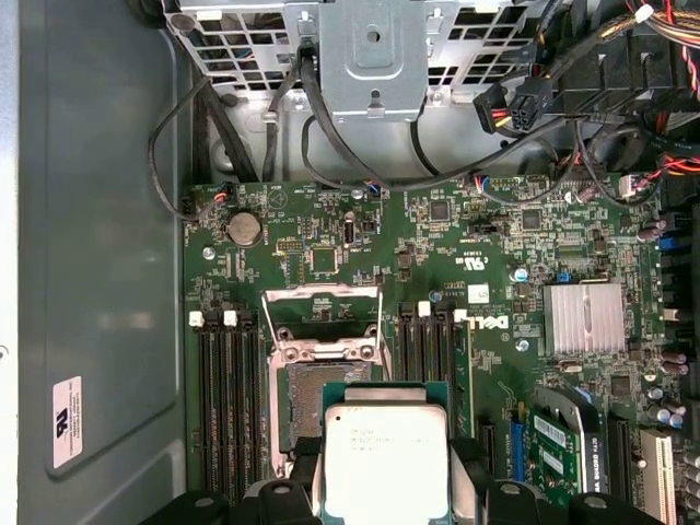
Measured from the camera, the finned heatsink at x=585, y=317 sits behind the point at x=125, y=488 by 6 cm.
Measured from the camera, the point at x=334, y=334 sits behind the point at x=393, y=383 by 11 cm.
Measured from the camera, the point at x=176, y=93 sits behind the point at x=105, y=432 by 9 cm.
